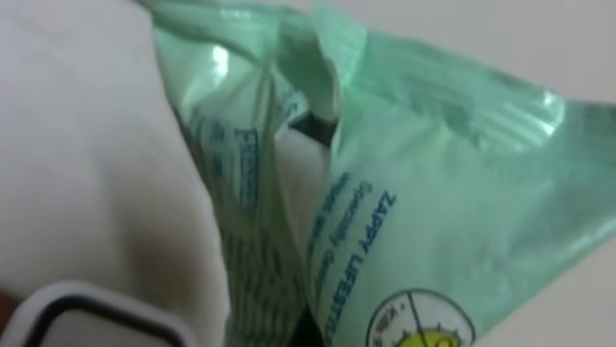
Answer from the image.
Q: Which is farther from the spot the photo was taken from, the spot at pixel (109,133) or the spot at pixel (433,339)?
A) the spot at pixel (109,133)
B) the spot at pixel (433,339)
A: A) the spot at pixel (109,133)
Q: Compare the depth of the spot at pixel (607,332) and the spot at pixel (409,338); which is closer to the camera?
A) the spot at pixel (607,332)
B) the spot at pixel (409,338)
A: B) the spot at pixel (409,338)
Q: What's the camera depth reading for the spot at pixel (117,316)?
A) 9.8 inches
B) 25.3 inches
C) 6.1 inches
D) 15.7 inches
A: A) 9.8 inches
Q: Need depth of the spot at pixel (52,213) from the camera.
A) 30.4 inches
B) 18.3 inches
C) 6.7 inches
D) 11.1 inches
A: D) 11.1 inches
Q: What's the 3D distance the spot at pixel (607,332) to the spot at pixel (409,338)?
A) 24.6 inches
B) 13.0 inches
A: B) 13.0 inches
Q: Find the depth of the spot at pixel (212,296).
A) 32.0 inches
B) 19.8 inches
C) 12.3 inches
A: C) 12.3 inches
